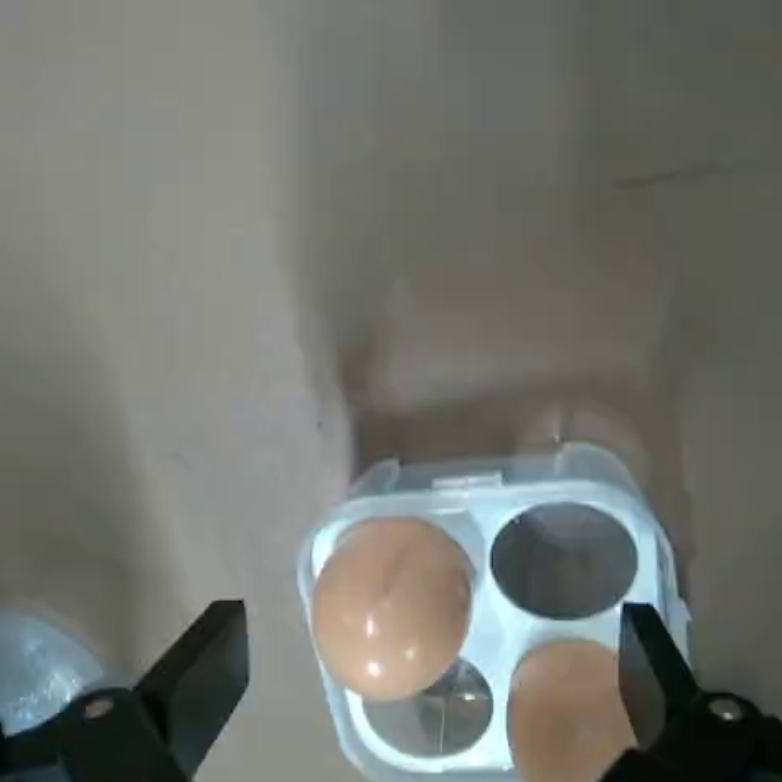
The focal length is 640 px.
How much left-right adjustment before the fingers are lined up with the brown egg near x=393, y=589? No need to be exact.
left by 12 mm
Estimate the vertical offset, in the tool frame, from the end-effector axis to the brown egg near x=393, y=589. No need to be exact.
up by 3 mm
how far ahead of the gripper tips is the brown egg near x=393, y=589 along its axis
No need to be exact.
roughly 6 mm
